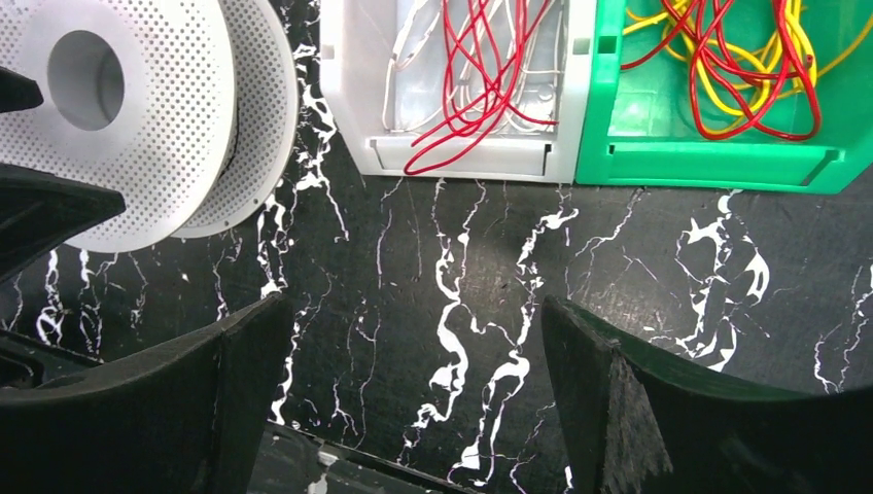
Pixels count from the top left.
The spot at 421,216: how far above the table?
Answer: Approx. 0cm
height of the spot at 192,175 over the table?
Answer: Approx. 7cm
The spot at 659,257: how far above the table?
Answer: Approx. 0cm
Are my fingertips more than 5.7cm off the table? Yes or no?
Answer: Yes
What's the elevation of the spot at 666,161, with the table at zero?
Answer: Approx. 4cm
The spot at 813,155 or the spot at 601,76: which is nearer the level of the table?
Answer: The spot at 813,155
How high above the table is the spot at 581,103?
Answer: Approx. 7cm
